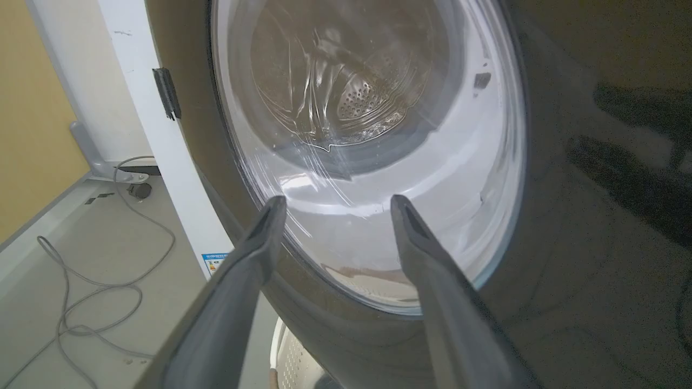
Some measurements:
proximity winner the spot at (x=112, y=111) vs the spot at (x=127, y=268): The spot at (x=127, y=268).
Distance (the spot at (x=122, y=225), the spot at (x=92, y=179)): 10 inches.
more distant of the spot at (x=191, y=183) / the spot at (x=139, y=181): The spot at (x=139, y=181).
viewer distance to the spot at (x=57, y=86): 30 inches.
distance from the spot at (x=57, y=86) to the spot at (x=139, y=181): 14 inches.
